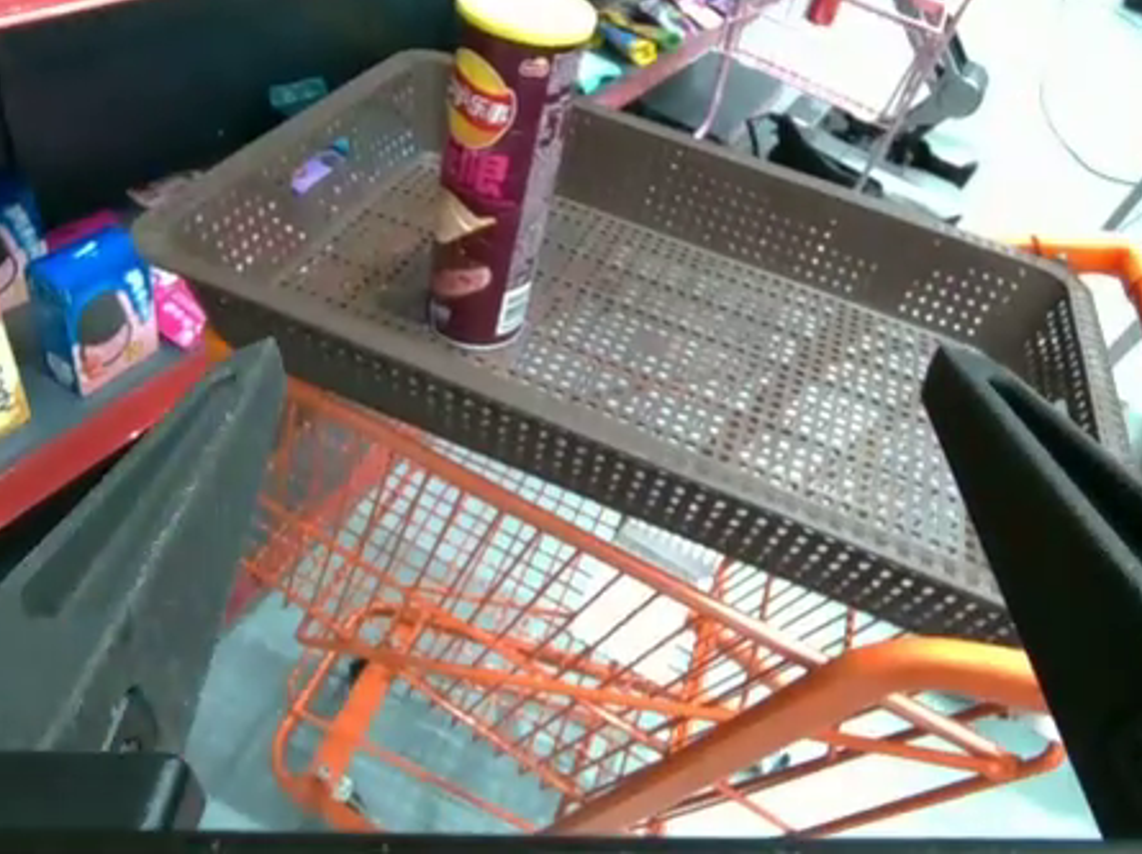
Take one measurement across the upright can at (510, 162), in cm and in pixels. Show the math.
True size ≈ 6.3 cm
Endpoints: (442, 156), (557, 167)
Size in pixels = √((557 − 442)² + (167 − 156)²) = 116 px
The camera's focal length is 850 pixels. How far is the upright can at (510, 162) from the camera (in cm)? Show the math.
Distance = focal length × true size ÷ size in pixels = 850 × 6.3 ÷ 116 = 46.2 cm
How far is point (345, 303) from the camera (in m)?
0.543
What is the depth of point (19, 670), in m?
0.070
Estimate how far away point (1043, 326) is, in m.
0.591
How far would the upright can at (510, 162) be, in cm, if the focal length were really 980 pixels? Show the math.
Distance = focal length × true size ÷ size in pixels = 980 × 6.3 ÷ 116 = 53.2 cm
